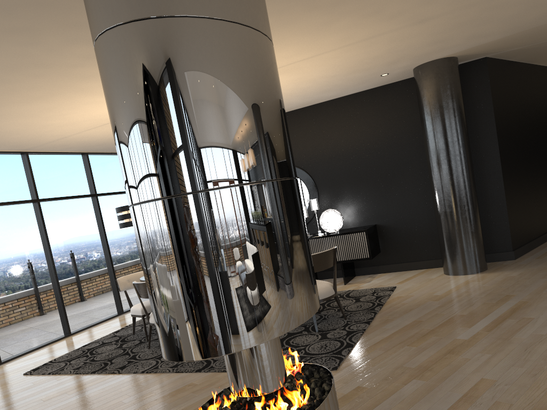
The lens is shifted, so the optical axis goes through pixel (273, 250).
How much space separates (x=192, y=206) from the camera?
164 centimetres

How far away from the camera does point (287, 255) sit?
1.88 metres

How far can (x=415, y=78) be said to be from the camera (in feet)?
19.9

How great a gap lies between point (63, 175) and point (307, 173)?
149 inches

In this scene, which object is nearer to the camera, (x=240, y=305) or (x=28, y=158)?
(x=240, y=305)

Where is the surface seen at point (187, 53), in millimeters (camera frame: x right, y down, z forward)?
(-295, -673, 1615)

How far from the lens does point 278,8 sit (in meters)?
3.36

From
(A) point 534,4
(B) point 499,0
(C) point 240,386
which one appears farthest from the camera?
(A) point 534,4

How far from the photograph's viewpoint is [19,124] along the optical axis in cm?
515

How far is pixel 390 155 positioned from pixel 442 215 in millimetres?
1302

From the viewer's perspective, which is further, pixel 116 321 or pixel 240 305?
pixel 116 321

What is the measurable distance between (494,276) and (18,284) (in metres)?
6.20

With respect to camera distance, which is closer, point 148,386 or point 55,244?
point 148,386

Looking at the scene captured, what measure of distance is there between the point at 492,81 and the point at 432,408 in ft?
16.6

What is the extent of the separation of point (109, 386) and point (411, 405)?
2799 millimetres

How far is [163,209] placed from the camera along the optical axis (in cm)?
164

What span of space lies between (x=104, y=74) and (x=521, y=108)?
688cm

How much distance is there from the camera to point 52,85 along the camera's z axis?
408 cm

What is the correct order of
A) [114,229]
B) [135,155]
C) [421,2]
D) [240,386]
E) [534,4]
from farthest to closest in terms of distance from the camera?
[114,229] → [534,4] → [421,2] → [240,386] → [135,155]

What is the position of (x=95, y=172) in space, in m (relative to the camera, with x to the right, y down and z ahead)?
(-2.96, -1.29, 7.86)

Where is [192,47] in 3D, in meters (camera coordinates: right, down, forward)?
(-0.28, -0.70, 1.62)

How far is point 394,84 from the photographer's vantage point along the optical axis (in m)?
6.71

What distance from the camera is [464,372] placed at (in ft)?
10.7
